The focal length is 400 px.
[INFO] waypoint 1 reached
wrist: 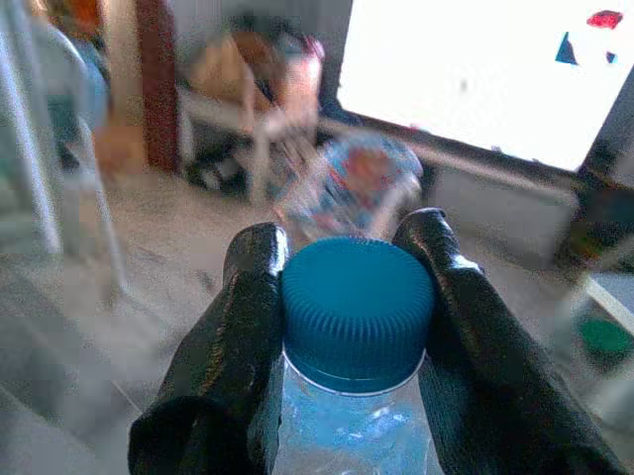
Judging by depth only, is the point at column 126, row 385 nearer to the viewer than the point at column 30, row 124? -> No.
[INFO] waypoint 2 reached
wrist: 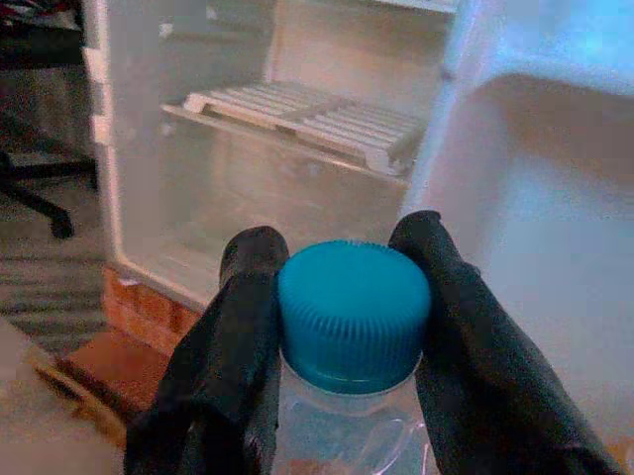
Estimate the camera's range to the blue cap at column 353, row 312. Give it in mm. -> Roughly 68 millimeters.
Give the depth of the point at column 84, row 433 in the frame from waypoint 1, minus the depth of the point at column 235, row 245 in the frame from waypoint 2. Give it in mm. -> 739 millimeters.
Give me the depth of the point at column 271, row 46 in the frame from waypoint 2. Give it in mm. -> Roughly 674 millimeters.
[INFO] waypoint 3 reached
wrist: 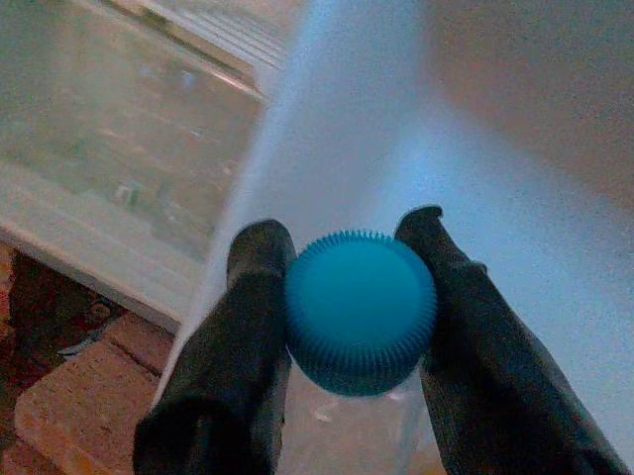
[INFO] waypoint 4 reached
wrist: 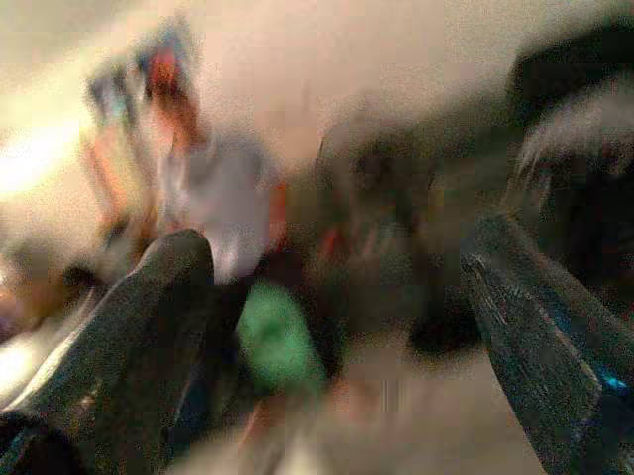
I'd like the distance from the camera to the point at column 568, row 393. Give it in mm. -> Roughly 63 millimeters.
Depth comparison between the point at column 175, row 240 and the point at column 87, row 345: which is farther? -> The point at column 175, row 240.
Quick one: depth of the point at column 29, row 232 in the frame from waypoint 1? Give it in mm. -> Roughly 796 millimeters.
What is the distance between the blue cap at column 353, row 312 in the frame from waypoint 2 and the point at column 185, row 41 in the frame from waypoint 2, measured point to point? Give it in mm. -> Roughly 560 millimeters.
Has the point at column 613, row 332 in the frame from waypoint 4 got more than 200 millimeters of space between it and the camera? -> No.
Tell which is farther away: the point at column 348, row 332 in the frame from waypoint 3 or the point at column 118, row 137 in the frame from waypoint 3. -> The point at column 118, row 137 in the frame from waypoint 3.
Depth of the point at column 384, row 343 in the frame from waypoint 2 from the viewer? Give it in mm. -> Roughly 66 millimeters.
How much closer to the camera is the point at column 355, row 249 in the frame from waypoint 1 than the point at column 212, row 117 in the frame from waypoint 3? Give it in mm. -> 311 millimeters.
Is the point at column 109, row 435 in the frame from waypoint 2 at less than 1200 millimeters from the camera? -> Yes.
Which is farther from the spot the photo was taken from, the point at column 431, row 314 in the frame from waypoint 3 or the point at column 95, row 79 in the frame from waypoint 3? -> The point at column 95, row 79 in the frame from waypoint 3.
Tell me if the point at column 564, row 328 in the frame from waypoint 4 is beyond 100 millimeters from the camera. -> No.
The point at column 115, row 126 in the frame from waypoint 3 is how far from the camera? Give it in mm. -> Roughly 439 millimeters.
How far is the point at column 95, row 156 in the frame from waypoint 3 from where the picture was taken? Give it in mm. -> Roughly 461 millimeters.
